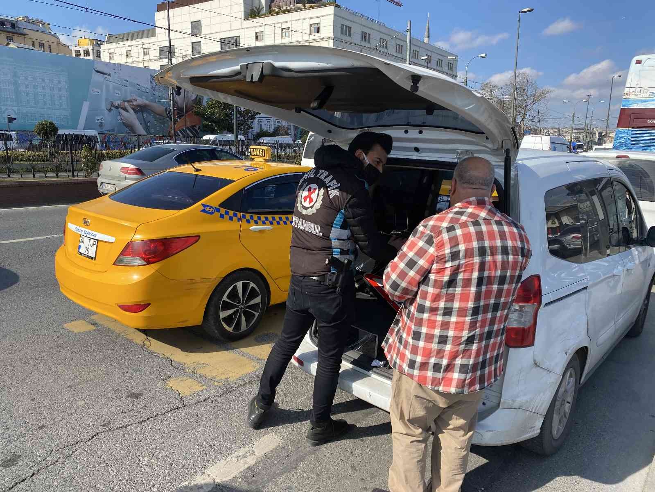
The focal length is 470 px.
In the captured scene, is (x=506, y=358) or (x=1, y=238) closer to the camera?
(x=506, y=358)

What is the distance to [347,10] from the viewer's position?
201 ft

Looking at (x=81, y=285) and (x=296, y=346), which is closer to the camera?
(x=296, y=346)

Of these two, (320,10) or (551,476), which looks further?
(320,10)

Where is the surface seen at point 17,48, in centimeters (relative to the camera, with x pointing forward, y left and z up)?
(3825, 2502, 1594)

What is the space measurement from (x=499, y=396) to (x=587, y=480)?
2.88 ft

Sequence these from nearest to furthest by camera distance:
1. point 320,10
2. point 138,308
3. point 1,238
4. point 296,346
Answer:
1. point 296,346
2. point 138,308
3. point 1,238
4. point 320,10

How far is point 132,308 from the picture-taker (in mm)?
3615

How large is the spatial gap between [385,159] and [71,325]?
11.3 ft

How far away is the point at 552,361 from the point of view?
256 cm

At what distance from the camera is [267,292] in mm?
4461

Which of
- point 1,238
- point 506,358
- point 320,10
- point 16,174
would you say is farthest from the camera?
point 320,10

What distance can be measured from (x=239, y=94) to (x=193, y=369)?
214 centimetres

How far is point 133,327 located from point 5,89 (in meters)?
43.1

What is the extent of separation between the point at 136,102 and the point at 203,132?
24.7ft

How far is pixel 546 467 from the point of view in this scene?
279cm

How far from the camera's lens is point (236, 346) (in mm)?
4211

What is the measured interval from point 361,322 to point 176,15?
262ft

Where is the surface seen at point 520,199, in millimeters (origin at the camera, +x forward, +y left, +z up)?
(2582, -1049, 251)

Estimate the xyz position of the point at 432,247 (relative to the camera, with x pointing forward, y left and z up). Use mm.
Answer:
(1919, -427, -7)

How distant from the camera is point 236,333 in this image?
4238 mm

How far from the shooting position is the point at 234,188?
431 centimetres

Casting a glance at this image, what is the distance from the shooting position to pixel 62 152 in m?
16.5
